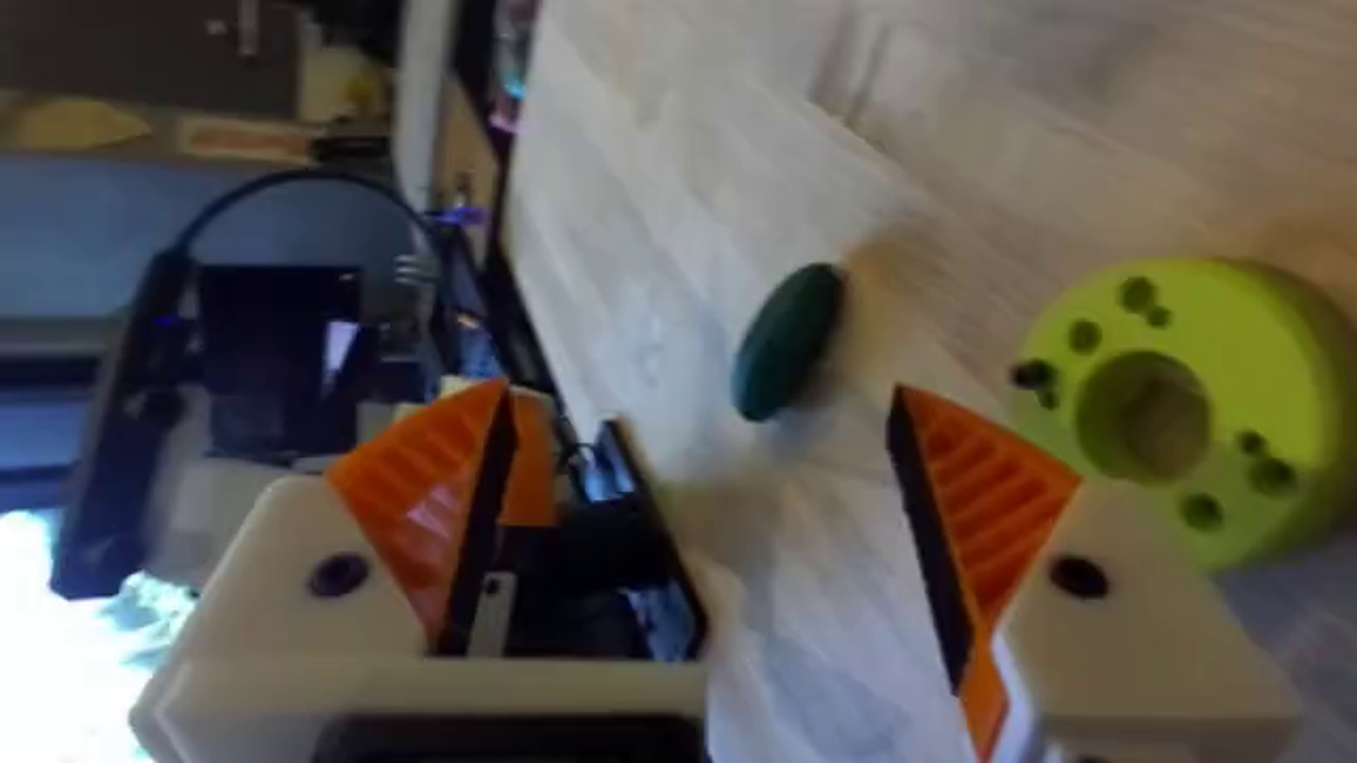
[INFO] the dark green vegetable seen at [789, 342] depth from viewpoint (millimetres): 354
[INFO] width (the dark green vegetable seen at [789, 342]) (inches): 1.5
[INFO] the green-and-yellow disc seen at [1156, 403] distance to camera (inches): 8.7
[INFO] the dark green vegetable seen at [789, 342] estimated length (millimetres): 87
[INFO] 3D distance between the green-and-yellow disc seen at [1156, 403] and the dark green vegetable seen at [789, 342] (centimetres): 16.0
